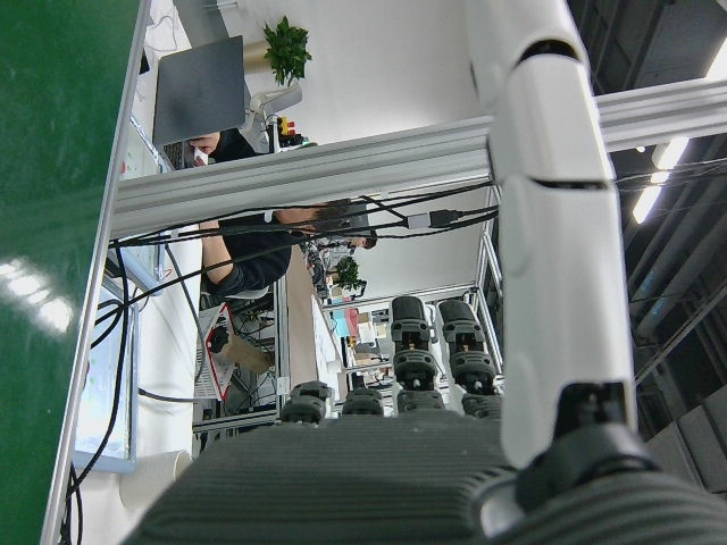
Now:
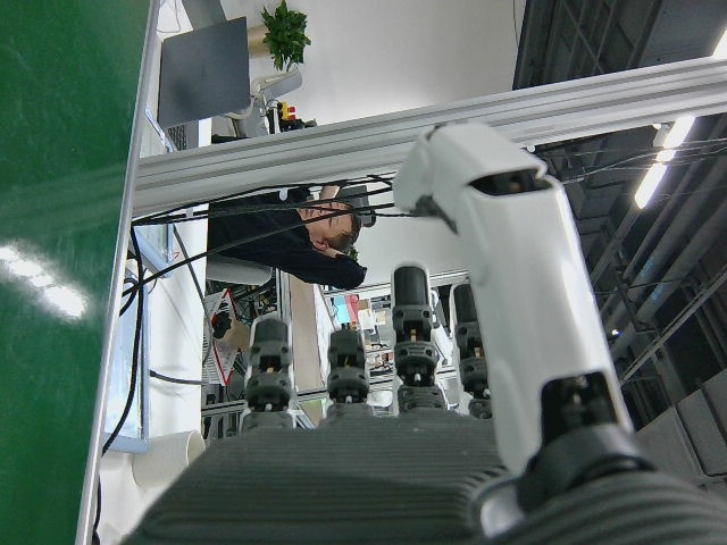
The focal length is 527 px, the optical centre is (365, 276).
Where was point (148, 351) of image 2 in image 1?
[137, 369]
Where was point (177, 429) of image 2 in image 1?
[167, 448]
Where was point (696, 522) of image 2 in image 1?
on the gripper
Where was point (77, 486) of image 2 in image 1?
[38, 522]
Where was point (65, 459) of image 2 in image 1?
[25, 495]
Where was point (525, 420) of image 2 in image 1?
moved
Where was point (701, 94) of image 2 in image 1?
[686, 118]
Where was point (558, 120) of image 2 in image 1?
hidden
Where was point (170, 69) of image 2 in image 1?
[167, 87]
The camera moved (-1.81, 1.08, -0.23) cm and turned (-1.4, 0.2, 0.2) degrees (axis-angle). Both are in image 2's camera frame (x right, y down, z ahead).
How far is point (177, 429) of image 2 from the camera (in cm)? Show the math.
Same point in image 1: (167, 448)
Lens distortion: small
With the camera's turn undone = (167, 448) rotated by (1.4, -0.2, -0.2) degrees = (167, 435)
Shift in x = 167 - 177 = -10 px
Pixels from centre = 167 - 365 = -198 px
Depth = (focal length * move right - pixels from centre * move ahead) / shift = (527 * (-1.81) - (-198) * (-0.23)) / (-10) = (-953.87 - 45.54) / (-10) = -999.41 / (-10) = 99.9 cm
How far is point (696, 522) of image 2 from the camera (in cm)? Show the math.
Same point in image 1: it moves with the camera, so can't triangulate
Estimated depth ≈ 8.2 cm
